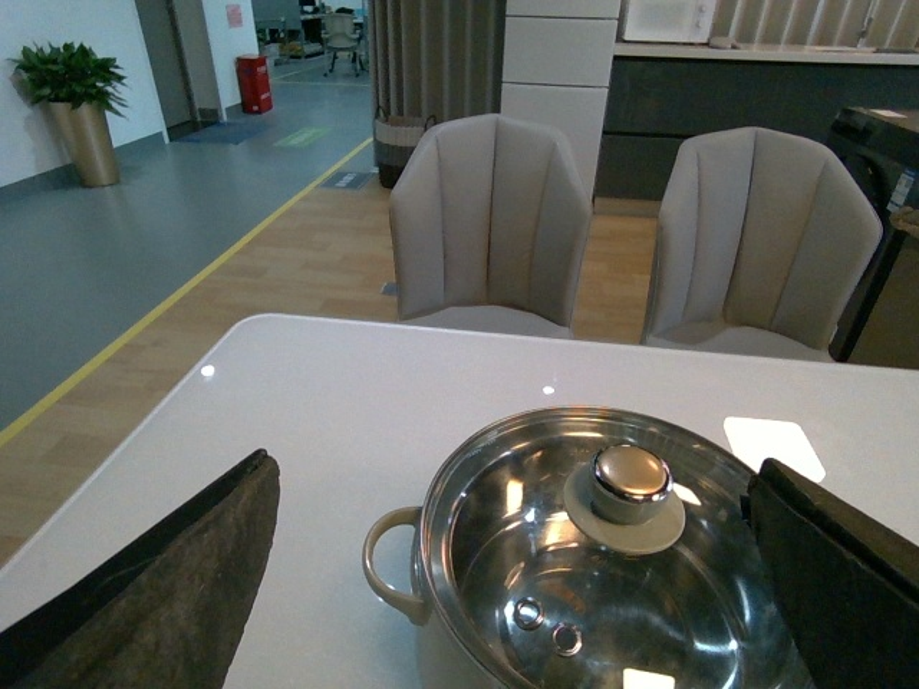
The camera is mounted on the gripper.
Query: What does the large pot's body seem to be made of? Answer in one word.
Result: Metal
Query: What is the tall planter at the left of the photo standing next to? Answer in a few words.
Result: A white wall
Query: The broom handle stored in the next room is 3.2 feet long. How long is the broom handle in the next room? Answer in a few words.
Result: 3.2 feet
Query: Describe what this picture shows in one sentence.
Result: A shiny pot with a lid sits on a white table between two dark gripper fingers, with two grey padded chairs behind it and an open indoor space beyond.
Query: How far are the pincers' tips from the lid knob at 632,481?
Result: 23.1cm
